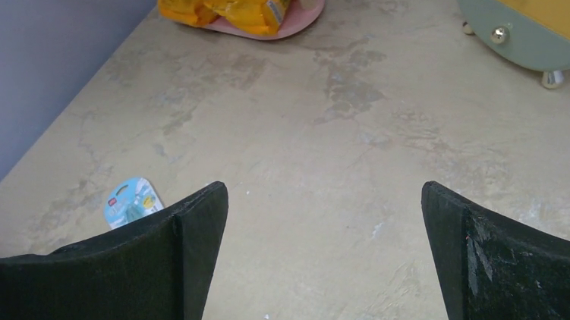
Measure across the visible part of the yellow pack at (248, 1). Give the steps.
Real size ≈ 14.0 cm
Opposite edges: (210, 1), (291, 1)
Size in pixels = 291 - 210 = 81 px
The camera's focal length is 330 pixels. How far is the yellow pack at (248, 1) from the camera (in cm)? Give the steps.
Distance = focal length · real size / size in pixels = 330 · 14.0 / 81 = 57.0 cm
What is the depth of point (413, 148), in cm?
44.6
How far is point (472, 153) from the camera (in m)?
0.42
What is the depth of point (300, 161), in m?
0.47
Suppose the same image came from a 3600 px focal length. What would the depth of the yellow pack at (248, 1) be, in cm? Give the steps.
Distance = focal length · real size / size in pixels = 3600 · 14.0 / 81 = 622.2 cm
